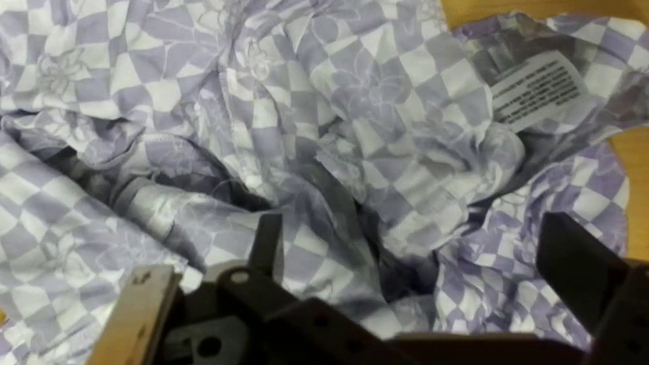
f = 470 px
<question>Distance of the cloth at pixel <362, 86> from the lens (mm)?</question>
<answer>Approximately 196 mm.</answer>
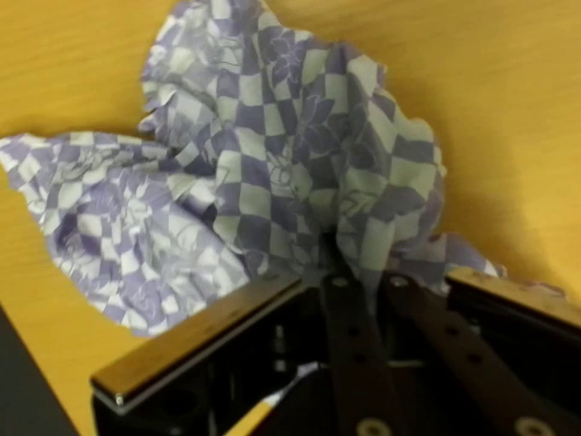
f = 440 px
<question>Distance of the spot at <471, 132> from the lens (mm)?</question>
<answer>Approximately 257 mm.</answer>
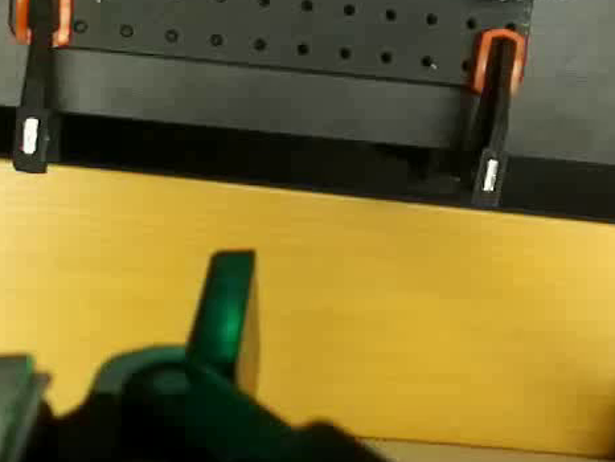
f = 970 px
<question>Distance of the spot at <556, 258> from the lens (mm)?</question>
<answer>Approximately 712 mm.</answer>
